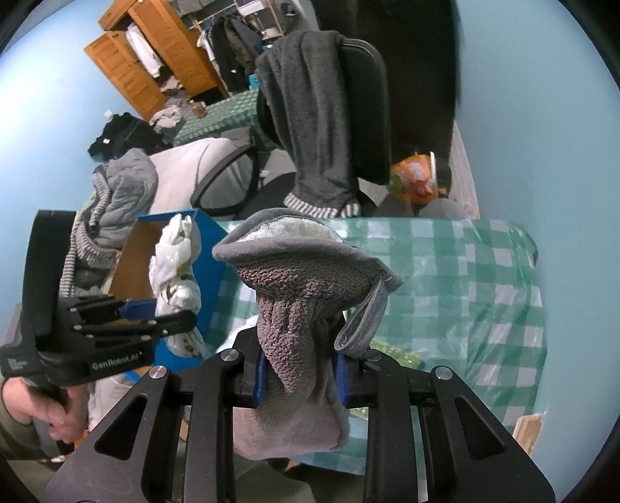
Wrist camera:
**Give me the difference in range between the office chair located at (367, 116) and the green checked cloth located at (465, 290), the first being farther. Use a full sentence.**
Along the optical axis, the office chair located at (367, 116) is offset behind the green checked cloth located at (465, 290) by 161 millimetres.

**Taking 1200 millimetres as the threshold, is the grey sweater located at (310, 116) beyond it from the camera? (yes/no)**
No

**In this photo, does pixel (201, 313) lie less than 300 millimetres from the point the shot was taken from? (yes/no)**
No

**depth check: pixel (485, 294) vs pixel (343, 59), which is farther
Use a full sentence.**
Between pixel (485, 294) and pixel (343, 59), the one lying at greater depth is pixel (343, 59).

